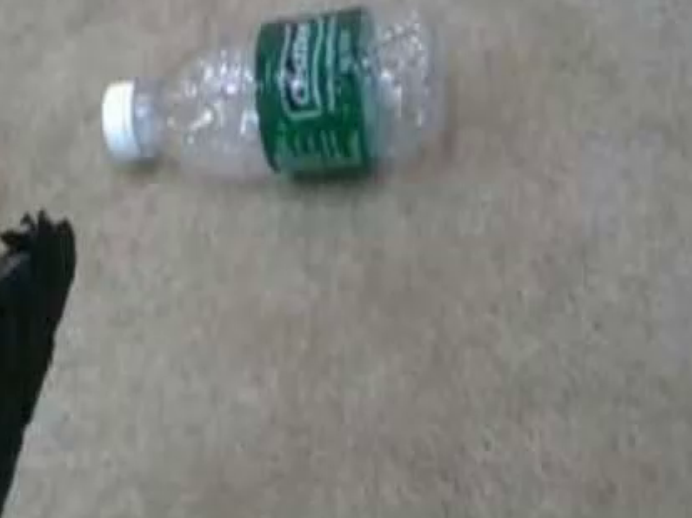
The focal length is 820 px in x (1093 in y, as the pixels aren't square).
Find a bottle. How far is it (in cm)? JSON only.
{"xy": [333, 94], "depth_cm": 39.8}
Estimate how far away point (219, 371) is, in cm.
38.8
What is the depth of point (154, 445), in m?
0.372
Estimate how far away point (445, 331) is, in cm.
38.1
